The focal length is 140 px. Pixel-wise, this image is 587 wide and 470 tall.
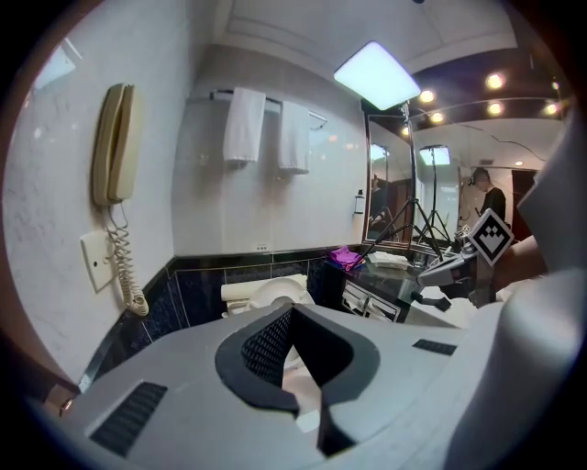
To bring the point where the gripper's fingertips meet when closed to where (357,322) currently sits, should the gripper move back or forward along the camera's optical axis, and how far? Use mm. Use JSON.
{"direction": "back", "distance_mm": 39}

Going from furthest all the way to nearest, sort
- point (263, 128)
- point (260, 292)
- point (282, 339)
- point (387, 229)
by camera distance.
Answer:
point (387, 229) → point (263, 128) → point (260, 292) → point (282, 339)

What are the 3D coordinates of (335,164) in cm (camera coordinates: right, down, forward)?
(27.4, -42.0, 78.4)

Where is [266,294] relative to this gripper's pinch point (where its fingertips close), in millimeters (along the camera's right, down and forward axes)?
(-103, 186, 400)

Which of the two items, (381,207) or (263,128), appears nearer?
(263,128)

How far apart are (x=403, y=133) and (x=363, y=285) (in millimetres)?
1220

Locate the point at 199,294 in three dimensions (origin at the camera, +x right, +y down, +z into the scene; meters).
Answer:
(-0.441, 0.298, 0.569)

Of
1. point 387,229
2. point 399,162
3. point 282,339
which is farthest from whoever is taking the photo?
point 399,162

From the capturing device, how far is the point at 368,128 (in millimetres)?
868

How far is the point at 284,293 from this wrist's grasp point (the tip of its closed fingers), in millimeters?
477

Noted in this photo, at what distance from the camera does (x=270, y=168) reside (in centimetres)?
62.4

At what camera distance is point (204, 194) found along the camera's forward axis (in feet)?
1.715

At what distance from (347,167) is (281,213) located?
556 millimetres

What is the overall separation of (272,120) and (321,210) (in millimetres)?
550

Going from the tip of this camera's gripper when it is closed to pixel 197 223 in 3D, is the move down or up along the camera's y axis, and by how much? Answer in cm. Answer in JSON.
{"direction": "up", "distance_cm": 9.3}

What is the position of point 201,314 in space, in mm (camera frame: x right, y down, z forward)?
(-461, 422, 583)

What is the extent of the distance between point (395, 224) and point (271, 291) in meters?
1.022

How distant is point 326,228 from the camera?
823 millimetres

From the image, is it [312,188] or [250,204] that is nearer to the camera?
[250,204]

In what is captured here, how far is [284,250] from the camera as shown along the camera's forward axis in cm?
72.8

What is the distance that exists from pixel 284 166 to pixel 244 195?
221 mm

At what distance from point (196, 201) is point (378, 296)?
0.890 m

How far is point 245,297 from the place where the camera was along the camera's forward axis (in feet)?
1.906

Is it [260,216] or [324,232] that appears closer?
[260,216]

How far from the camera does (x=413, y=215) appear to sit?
609mm

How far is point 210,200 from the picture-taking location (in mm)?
539

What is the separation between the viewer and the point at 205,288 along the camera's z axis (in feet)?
1.907
